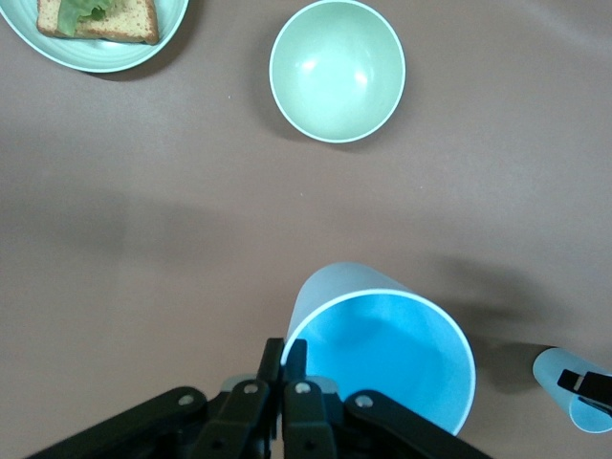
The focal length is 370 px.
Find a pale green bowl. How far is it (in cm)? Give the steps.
Location: (337, 59)
Endpoints: (270, 71), (404, 71)
Span in the image = 404 − 270 = 134 px
Physical span ≈ 13.4 cm
Distance = focal length × physical span / span in the image = 370 × 13.4 / 134 = 37.0 cm
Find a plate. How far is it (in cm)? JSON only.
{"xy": [98, 56], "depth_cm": 39.3}
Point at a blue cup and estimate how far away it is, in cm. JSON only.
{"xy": [377, 337], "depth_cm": 22.1}
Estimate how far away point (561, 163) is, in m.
0.45
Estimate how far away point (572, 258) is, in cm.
47.8
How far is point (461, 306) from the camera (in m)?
0.48
